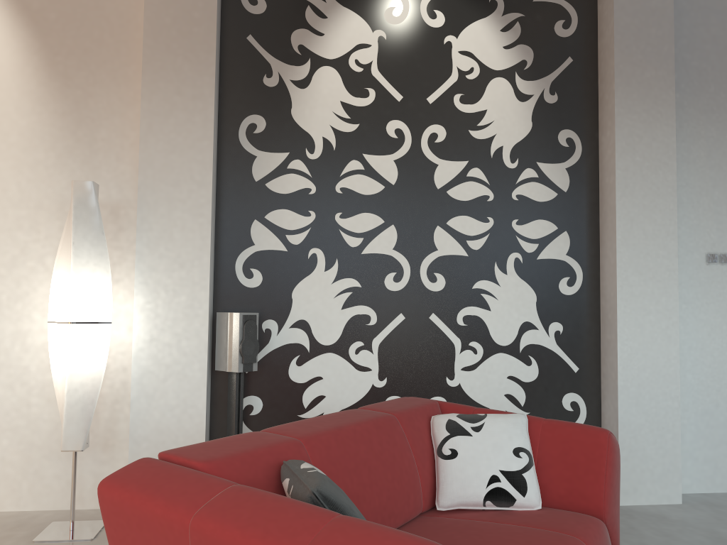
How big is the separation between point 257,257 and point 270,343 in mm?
513

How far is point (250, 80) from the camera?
3.78 meters

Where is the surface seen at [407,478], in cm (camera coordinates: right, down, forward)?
(16, 76, 233)

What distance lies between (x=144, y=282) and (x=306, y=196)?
1.05m

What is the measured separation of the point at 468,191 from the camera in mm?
3919

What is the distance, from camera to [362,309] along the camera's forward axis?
3.79m

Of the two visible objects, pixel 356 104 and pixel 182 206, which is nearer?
pixel 182 206

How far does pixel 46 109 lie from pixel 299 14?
62.5 inches

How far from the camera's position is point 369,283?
12.5 ft

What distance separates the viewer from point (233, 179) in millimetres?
3735

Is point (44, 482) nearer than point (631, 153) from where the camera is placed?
Yes

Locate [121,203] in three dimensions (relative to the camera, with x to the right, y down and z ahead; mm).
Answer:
(-1403, -401, 3645)

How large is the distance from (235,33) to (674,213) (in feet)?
9.47

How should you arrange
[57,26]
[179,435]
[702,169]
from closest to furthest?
[179,435], [57,26], [702,169]

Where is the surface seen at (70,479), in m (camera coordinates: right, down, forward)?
(-1.64, 1.16, 3.52)

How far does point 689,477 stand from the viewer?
4.00 meters

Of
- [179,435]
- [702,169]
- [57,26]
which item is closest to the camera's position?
[179,435]

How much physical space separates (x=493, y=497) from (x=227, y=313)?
5.82ft

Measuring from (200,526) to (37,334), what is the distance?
263cm

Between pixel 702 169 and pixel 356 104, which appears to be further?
pixel 702 169

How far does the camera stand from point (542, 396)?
3903 mm

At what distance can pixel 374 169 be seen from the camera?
12.6ft

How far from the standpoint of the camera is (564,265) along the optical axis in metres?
3.97
